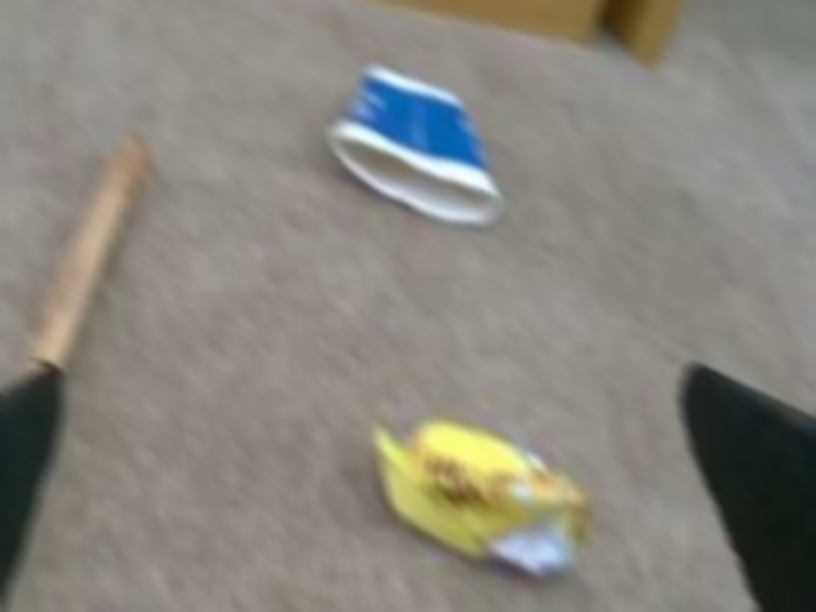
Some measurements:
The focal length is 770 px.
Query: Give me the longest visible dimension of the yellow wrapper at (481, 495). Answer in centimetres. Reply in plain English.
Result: Looks like 10.0 centimeters.
